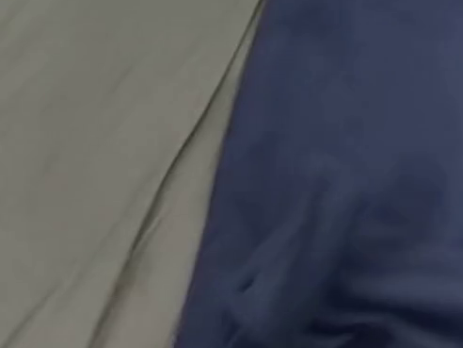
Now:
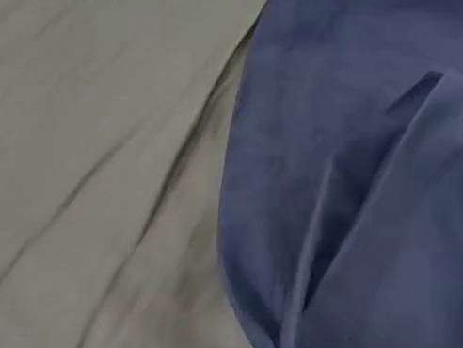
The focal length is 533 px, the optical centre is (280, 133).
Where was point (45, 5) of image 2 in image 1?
out of view
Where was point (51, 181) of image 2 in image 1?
out of view
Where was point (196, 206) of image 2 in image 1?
out of view
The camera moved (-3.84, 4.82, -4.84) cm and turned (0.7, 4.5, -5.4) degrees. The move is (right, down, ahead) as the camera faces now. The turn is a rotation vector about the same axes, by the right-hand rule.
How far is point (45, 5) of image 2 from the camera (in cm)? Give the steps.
Same point in image 1: out of view, so can't triangulate
Depth by eye ≈ 24.0 cm
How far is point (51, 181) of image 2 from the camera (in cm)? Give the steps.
Same point in image 1: out of view, so can't triangulate
Depth by eye ≈ 19.4 cm
